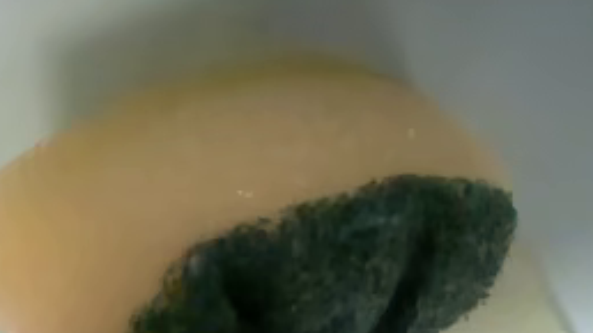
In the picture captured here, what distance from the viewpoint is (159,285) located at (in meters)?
0.091

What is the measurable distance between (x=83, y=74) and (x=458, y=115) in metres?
0.046

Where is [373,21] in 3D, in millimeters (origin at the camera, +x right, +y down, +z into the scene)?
(9, -17, 89)

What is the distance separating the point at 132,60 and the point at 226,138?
0.014 meters

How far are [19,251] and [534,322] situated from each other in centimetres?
6.9

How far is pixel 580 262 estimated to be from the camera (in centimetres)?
10.1

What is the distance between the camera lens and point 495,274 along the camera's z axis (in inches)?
3.91

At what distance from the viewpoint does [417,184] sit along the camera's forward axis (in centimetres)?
9.2

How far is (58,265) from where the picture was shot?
0.092 m

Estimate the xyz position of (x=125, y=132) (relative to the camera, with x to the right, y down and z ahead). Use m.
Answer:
(-0.020, -0.004, 0.089)

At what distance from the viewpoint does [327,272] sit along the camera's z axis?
0.089m

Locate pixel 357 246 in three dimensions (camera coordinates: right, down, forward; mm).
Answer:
(7, 10, 90)

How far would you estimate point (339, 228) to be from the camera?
8.9cm

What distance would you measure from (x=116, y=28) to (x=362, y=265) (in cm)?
4.0

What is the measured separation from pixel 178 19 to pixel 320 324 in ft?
0.129

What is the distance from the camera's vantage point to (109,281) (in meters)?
0.092

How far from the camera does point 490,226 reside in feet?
0.317

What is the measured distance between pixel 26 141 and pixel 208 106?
0.022m
